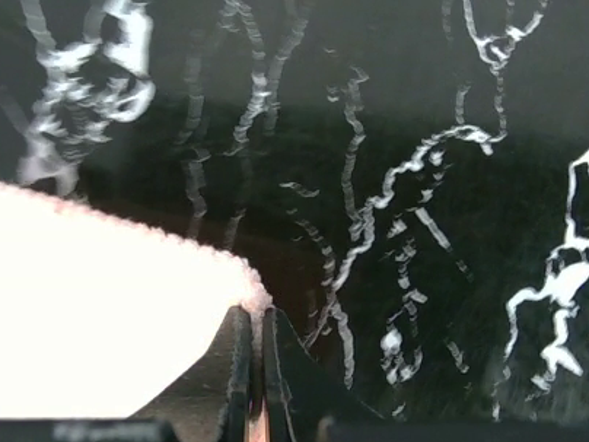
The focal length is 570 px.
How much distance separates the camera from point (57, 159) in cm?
25.5

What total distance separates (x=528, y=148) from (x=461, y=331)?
0.227 feet

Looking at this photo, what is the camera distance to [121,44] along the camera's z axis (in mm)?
251

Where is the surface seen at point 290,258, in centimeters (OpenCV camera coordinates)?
(-0.2, 1.5, 22.5)

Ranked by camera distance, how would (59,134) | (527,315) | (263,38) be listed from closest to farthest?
(527,315)
(263,38)
(59,134)

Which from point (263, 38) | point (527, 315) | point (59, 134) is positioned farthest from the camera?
point (59, 134)

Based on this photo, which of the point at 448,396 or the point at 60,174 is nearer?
the point at 448,396

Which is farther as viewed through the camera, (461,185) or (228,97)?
(228,97)

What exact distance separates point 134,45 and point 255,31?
0.182 ft

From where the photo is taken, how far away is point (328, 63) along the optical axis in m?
0.227

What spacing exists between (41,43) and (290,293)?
0.165 metres

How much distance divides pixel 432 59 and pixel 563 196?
0.068 meters

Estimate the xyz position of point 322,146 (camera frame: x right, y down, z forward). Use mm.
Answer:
(11, -29, 225)

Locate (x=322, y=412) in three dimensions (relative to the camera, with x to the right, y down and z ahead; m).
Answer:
(0.004, 0.028, 0.081)

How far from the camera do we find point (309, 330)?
0.220 metres

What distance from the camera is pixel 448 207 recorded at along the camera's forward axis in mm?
212

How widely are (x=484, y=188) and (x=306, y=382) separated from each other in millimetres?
138

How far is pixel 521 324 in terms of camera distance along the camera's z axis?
202 mm

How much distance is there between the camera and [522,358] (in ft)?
0.660

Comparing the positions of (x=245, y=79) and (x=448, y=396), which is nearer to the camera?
(x=448, y=396)

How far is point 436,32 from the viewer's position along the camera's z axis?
0.218 meters

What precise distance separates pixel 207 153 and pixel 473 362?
0.429 feet

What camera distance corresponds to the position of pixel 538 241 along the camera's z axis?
0.203m
